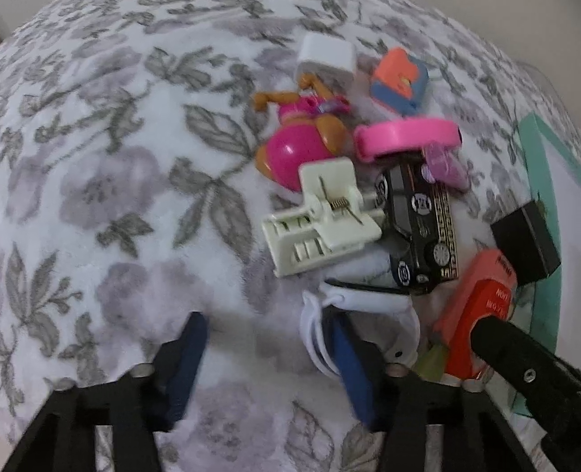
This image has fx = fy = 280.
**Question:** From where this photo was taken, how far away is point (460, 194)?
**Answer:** 16.9 cm

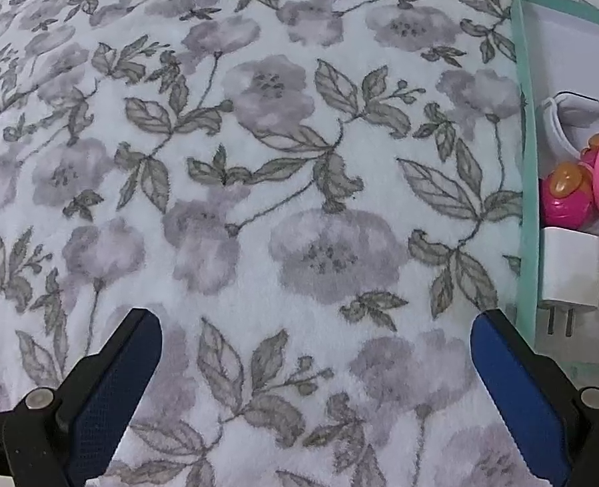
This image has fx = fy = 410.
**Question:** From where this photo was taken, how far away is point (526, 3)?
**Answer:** 27.0 cm

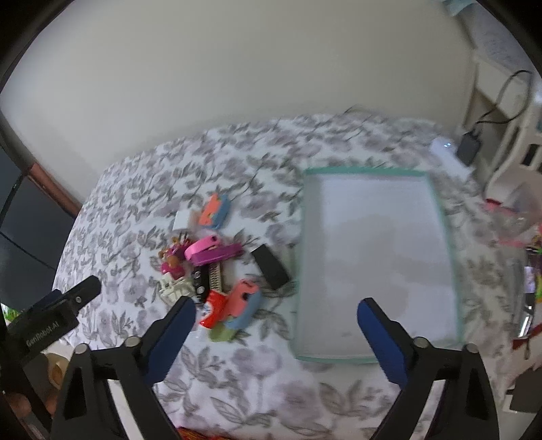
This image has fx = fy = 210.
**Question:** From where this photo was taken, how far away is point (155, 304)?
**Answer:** 31.5 cm

